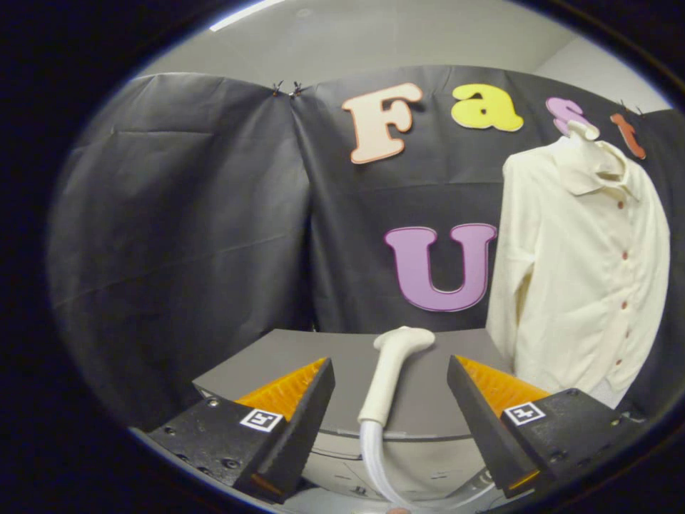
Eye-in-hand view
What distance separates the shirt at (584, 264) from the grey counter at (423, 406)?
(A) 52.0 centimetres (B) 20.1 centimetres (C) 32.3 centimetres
(C)
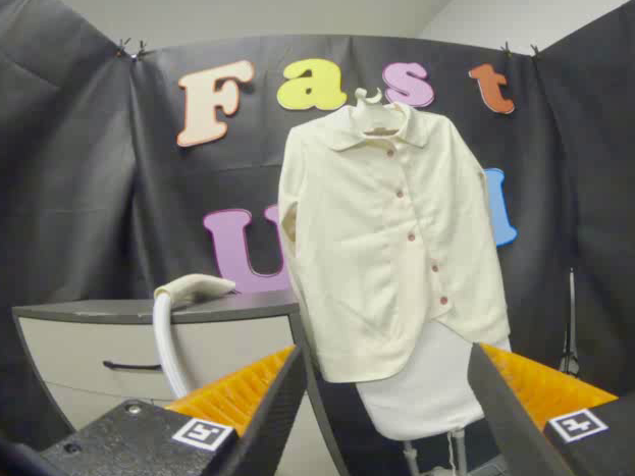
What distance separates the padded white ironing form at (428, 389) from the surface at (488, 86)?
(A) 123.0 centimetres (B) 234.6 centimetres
(A)
